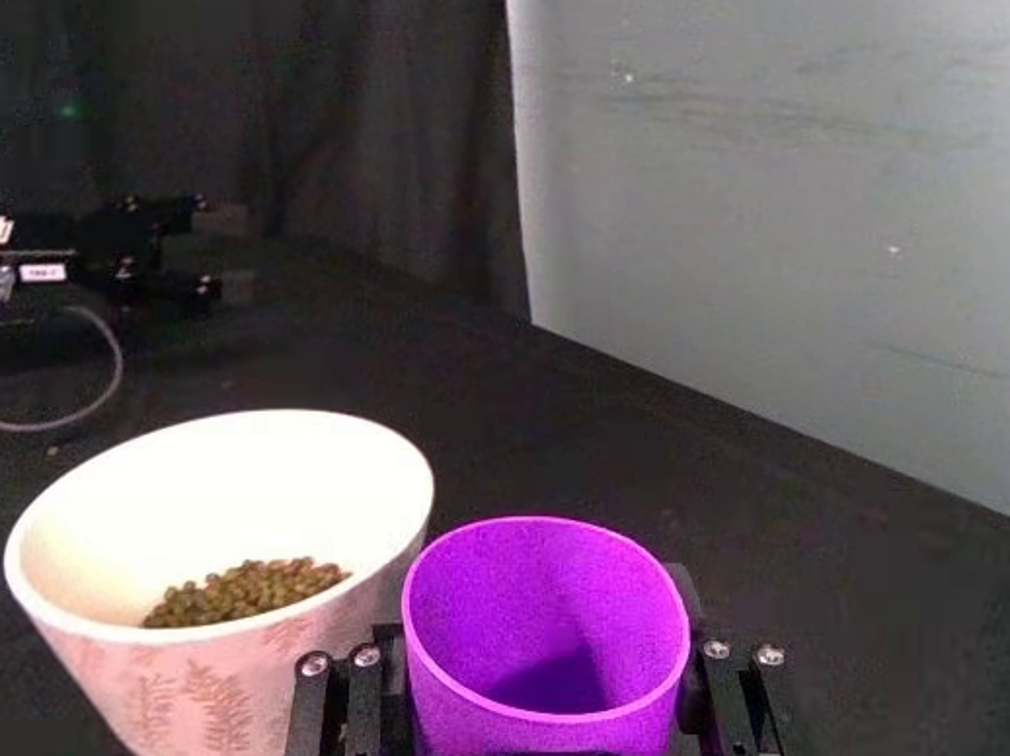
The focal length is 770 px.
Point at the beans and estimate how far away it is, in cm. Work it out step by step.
Position in the image: (250, 587)
Endpoints: (145, 618), (335, 564)
Apparent size = sqrt((335 - 145)^2 + (618 - 564)^2) = 198 px
True size ≈ 7.3 cm
Distance = focal length * true size / apparent size = 770 * 7.3 / 198 = 28.4 cm
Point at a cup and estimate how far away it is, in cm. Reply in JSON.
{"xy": [544, 636], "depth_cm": 16.2}
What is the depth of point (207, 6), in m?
0.839
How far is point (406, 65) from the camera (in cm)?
95.7
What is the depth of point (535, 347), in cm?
57.1
